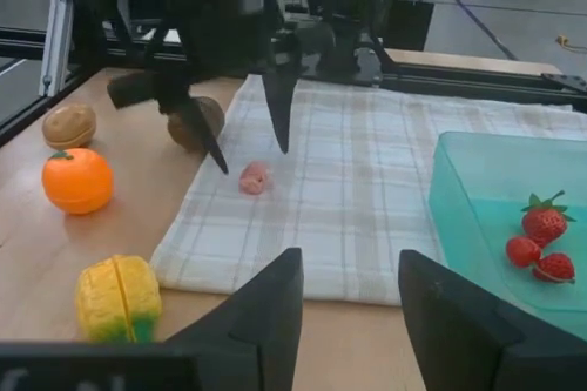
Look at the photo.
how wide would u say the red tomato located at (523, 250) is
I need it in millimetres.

22

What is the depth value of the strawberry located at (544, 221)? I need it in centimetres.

31.7

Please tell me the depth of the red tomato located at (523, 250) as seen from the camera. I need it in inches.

11.8

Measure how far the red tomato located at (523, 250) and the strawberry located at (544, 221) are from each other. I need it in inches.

1.5

